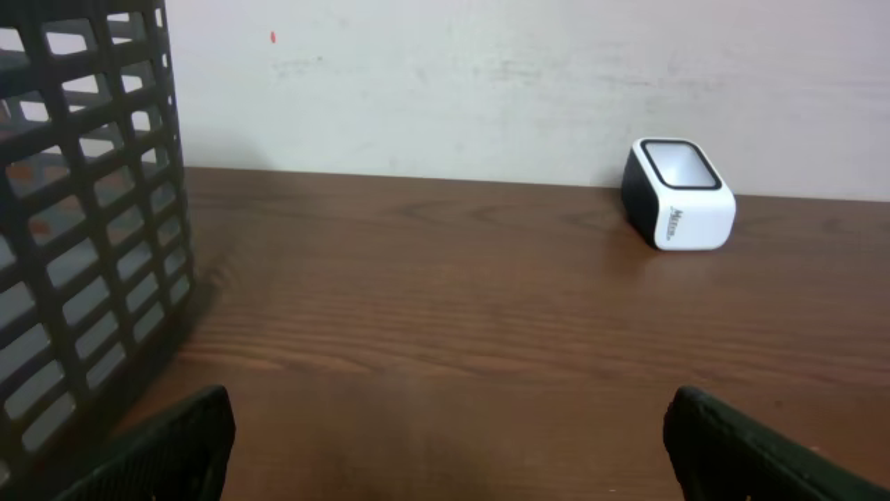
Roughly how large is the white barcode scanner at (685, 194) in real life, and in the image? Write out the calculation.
Actual span: about 11.6 cm
Edges: (622, 194), (733, 194)
Span in the image = 733 - 622 = 111 px
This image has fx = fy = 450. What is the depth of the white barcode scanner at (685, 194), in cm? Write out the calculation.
Depth = focal length * actual span / span in the image = 450 * 11.6 / 111 = 47.0 cm
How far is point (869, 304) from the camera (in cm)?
42.1
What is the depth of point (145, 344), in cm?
28.5
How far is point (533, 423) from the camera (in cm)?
28.8
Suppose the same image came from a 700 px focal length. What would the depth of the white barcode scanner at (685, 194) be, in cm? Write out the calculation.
Depth = focal length * actual span / span in the image = 700 * 11.6 / 111 = 73.2 cm
